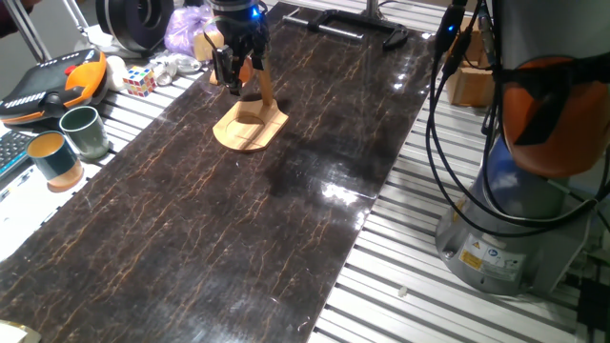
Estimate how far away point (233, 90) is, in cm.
79.1
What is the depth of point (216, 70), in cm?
74.8
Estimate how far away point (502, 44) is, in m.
0.490
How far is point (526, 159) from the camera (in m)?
0.501
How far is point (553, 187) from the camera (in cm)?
50.4
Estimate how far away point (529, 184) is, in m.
0.521
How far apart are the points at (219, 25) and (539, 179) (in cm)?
52.7
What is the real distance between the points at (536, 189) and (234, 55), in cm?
51.3
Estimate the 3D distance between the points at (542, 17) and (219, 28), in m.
0.483
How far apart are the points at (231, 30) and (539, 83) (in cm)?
46.9
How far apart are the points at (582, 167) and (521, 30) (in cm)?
16.2
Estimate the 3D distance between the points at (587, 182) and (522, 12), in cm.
20.1
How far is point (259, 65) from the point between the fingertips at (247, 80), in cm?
4.3
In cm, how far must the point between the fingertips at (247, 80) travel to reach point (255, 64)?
4.4
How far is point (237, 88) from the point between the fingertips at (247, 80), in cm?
5.0
